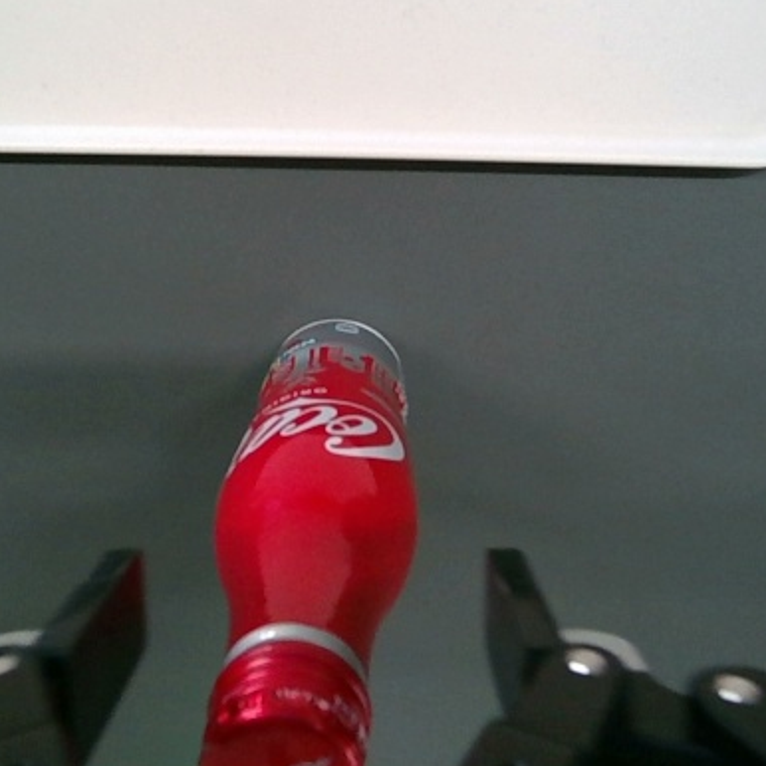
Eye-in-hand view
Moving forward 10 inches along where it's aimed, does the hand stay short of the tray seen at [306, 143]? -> no
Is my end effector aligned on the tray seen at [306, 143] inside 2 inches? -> no
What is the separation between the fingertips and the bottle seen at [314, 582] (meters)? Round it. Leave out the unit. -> 0.01
